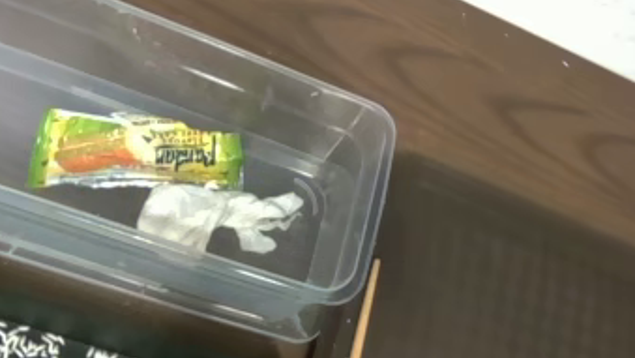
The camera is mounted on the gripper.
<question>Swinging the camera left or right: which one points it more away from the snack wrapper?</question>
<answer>Right.</answer>
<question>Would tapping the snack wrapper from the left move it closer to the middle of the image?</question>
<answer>Yes.</answer>
